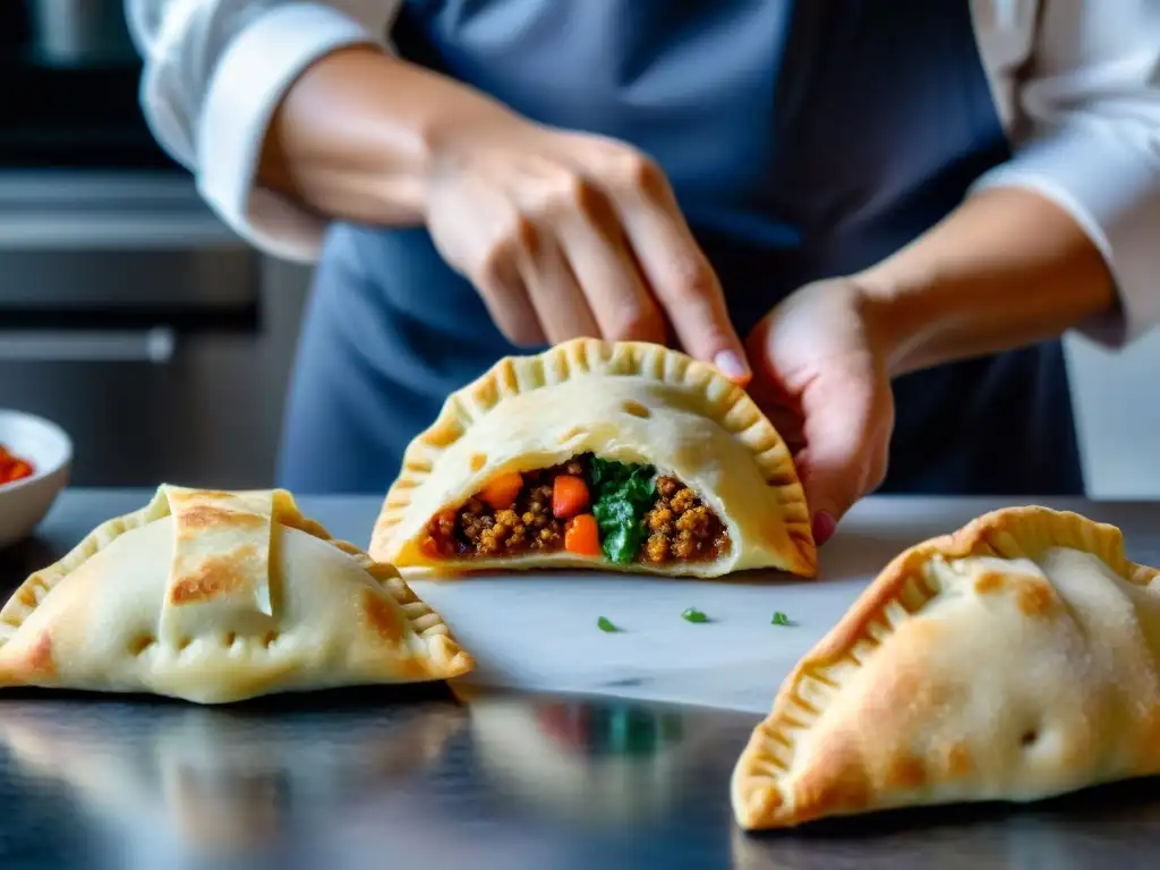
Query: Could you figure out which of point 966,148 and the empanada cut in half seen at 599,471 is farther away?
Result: Point 966,148.
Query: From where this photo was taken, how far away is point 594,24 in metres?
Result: 1.008m.
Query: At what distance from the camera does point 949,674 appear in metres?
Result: 0.668m.
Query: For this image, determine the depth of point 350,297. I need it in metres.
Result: 1.082m.
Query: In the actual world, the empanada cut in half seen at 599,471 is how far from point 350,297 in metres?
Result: 0.265m.
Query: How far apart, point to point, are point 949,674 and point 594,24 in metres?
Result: 0.433m.
